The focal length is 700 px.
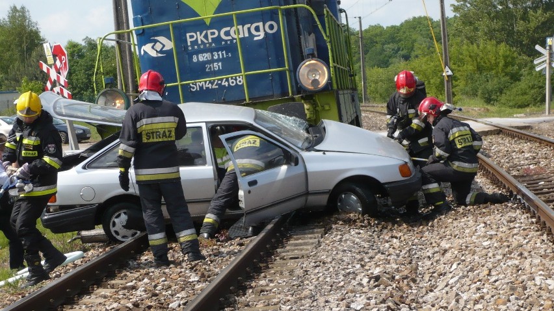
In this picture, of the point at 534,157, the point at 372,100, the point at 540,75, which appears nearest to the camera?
the point at 534,157

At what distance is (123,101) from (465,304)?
644cm

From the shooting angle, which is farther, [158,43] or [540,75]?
[540,75]

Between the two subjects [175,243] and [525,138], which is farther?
[525,138]

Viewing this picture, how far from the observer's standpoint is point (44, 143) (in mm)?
6688

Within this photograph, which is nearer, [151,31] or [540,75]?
[151,31]

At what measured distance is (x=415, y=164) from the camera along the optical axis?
9.55m

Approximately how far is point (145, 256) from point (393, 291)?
300 cm

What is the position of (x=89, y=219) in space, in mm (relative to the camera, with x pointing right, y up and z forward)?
(-2093, -711, 7785)

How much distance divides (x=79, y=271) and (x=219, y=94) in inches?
196

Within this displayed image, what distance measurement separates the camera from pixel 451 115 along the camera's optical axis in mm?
27594

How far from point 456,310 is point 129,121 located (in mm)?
3586

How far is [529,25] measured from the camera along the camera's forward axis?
241 feet

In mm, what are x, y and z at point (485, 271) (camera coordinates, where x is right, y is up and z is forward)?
(1577, -876, 5281)

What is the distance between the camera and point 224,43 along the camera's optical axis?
1046 centimetres

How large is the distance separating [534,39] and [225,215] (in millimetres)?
73195

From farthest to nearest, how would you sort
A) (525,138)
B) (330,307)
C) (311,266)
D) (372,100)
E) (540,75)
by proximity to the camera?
1. (372,100)
2. (540,75)
3. (525,138)
4. (311,266)
5. (330,307)

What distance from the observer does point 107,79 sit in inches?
410

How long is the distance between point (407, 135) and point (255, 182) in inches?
106

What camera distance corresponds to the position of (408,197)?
7.86 m

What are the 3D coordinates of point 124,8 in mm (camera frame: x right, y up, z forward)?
(-3240, 3123, 14828)

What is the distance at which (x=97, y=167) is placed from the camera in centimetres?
792

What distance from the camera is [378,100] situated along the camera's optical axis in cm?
7788
